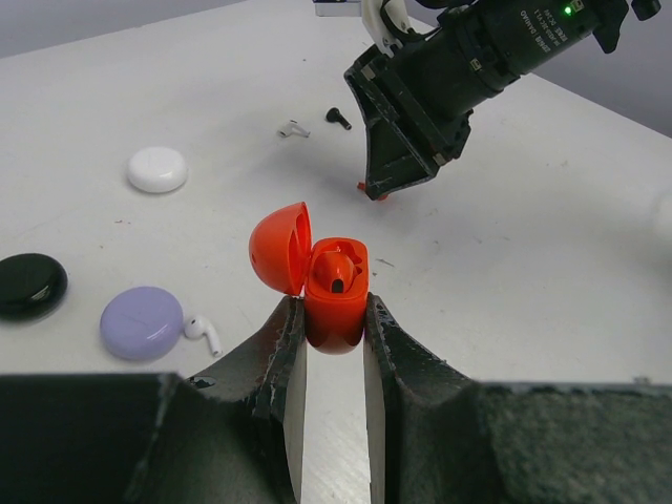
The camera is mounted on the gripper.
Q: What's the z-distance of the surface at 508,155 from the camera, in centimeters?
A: 47.4
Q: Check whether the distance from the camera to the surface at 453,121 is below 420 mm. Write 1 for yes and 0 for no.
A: 1
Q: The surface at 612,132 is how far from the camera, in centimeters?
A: 55.1
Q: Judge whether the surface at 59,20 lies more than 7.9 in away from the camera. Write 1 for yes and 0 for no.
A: 1
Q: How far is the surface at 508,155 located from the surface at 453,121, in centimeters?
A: 20.9
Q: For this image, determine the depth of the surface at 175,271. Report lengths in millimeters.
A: 305
